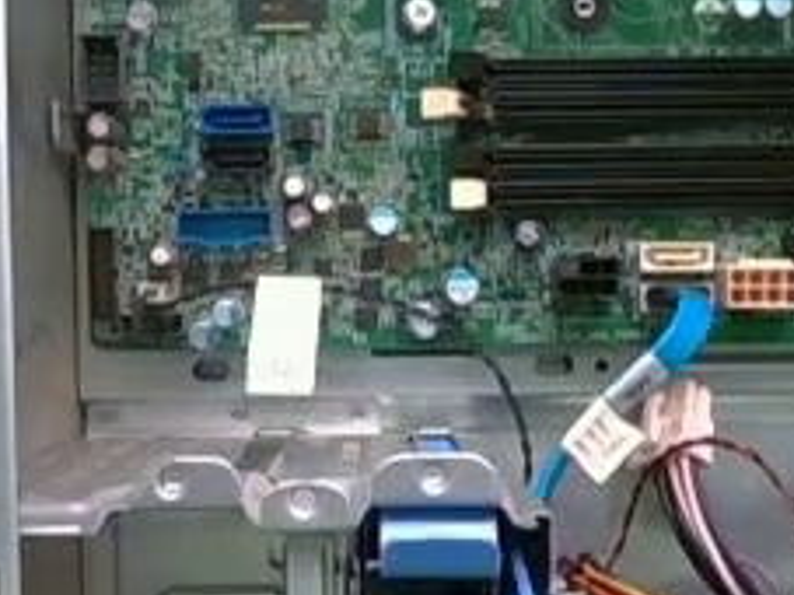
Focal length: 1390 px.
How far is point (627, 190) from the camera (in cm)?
32.6
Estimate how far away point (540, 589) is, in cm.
20.5
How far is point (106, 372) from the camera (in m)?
0.338
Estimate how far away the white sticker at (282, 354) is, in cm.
28.3
